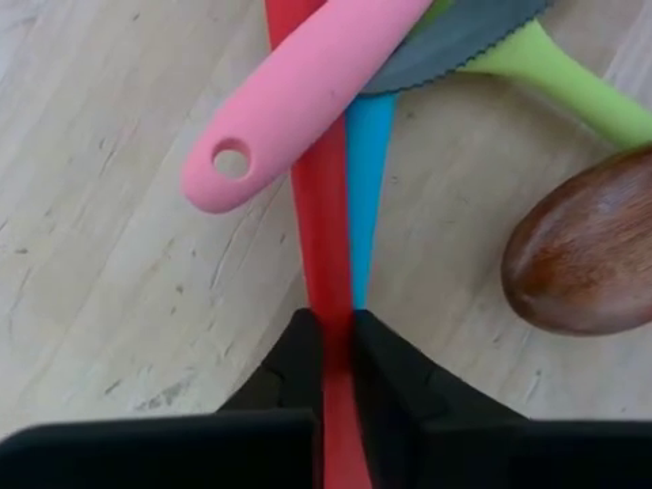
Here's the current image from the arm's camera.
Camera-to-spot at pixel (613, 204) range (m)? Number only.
0.107

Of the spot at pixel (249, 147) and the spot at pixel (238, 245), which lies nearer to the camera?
spot at pixel (249, 147)

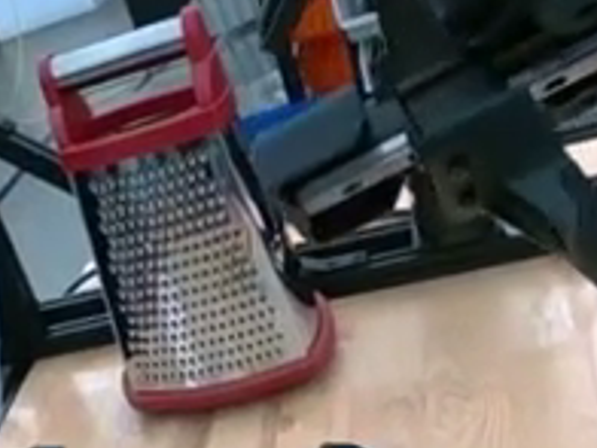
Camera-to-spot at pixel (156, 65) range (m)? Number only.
0.636

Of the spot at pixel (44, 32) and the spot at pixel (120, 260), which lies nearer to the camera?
spot at pixel (120, 260)

